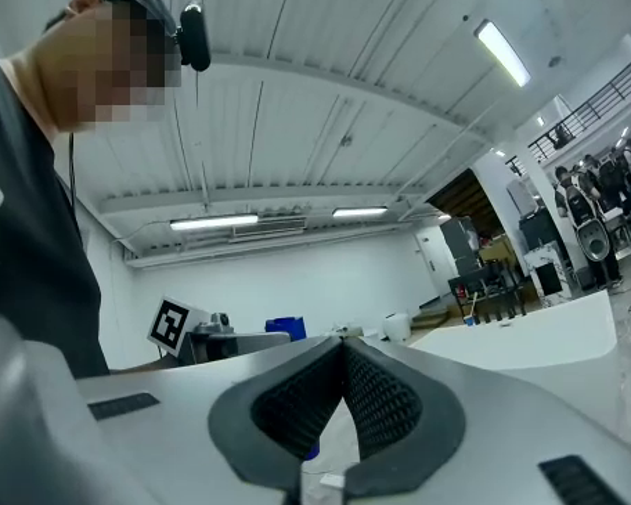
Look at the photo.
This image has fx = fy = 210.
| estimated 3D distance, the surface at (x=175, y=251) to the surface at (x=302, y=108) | 312.8 cm |
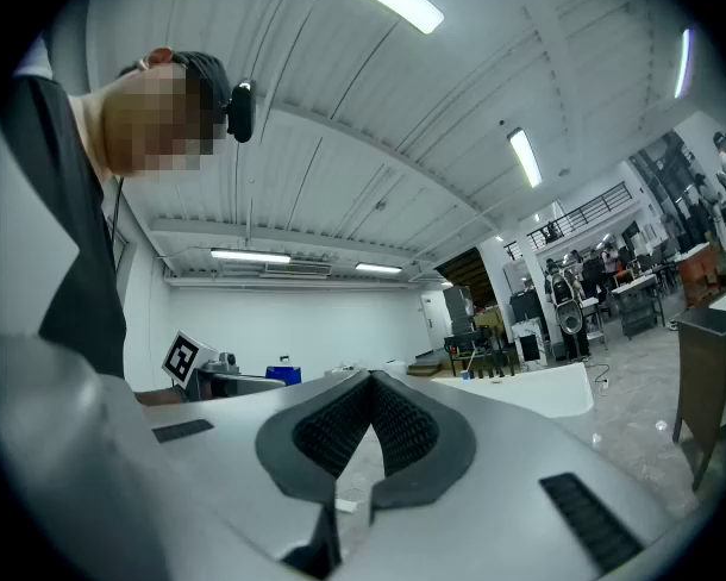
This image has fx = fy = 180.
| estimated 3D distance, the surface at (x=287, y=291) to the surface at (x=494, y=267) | 494.2 cm |
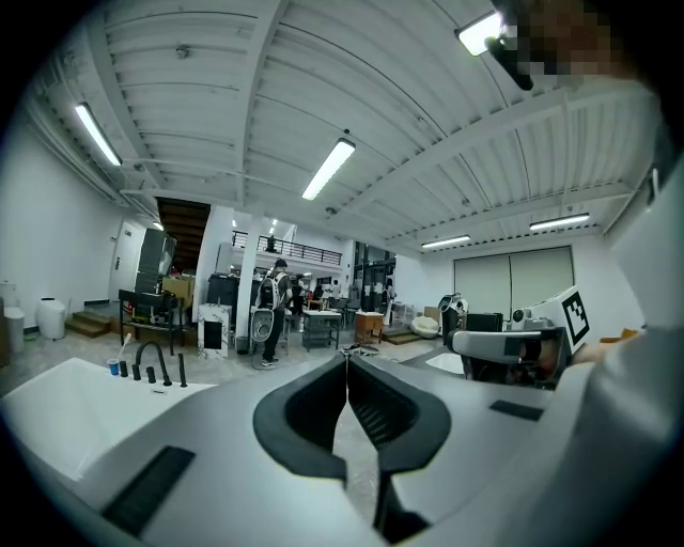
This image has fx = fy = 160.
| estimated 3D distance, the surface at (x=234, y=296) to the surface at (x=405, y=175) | 351.9 cm |
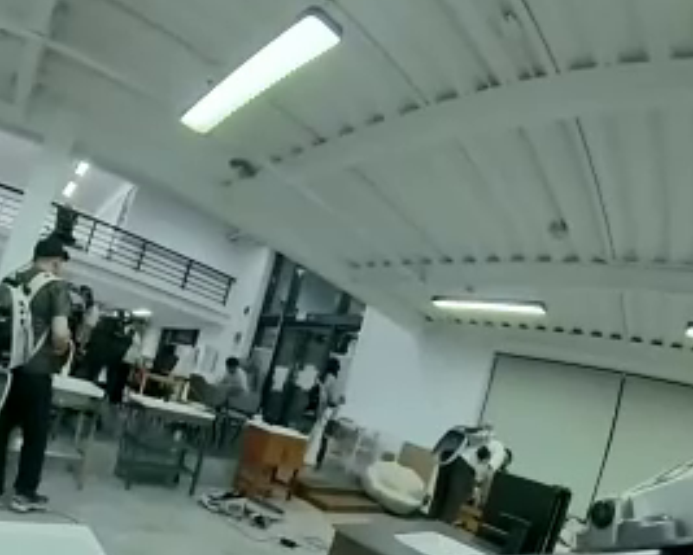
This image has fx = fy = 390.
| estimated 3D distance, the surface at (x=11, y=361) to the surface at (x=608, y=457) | 588.6 cm |
